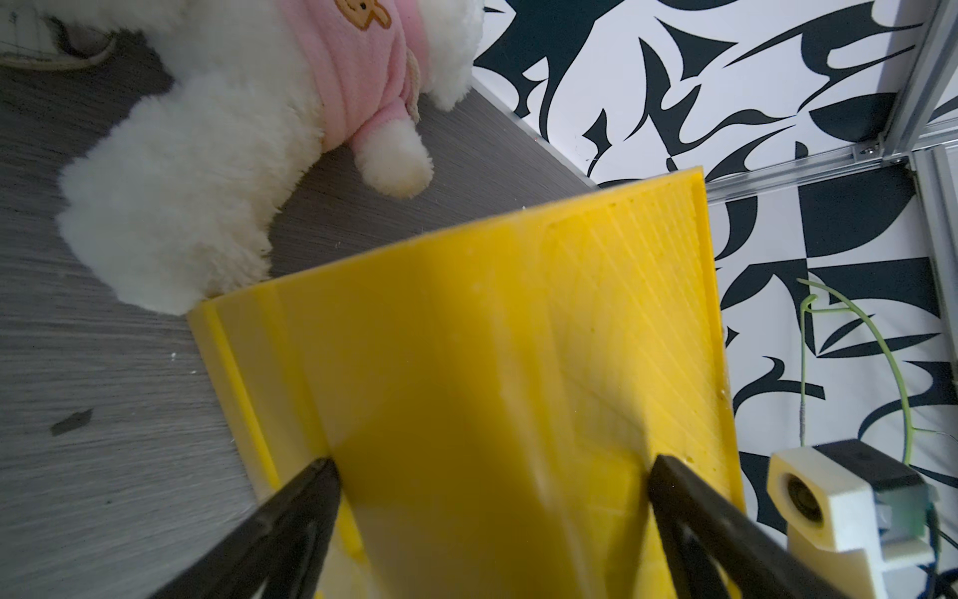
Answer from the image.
Input: Quick check: fingertips to the white plush toy @ (297, 78), along the approach axis, how far?
Output: About 12.5 cm
Input: If you want to line up with the white plush toy @ (297, 78), is it a left or a right move?
Output: Left
Input: Say whether I should move up or down, in my camera's view, to point at the white plush toy @ (297, 78).
Output: Up
